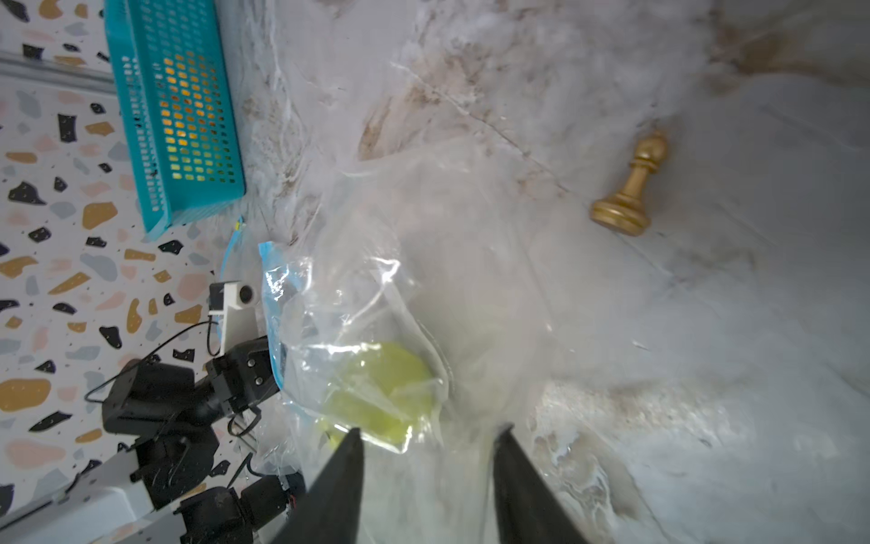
end effector tip to the gold chess pawn distance - 130mm.
